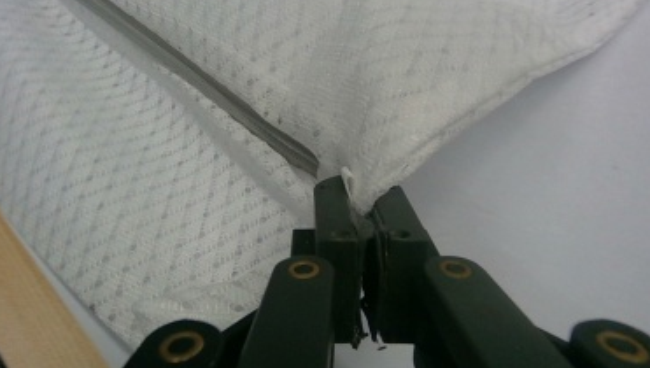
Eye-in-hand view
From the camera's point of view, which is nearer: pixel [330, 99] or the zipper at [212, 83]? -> Out of pixel [330, 99] and the zipper at [212, 83], closest to the camera is pixel [330, 99].
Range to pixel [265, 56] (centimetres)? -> The distance between the lens and pixel [265, 56] is 16.3 centimetres.
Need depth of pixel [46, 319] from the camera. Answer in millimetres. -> Relative to the camera, pixel [46, 319] sits at a depth of 142 millimetres.
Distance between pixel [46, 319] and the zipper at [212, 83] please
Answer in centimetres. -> Pixel [46, 319] and the zipper at [212, 83] are 11.5 centimetres apart.
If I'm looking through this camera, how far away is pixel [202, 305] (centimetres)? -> Measured from the camera, pixel [202, 305] is 11.9 centimetres away.
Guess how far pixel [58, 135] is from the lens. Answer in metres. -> The camera is separated from pixel [58, 135] by 0.161 metres.
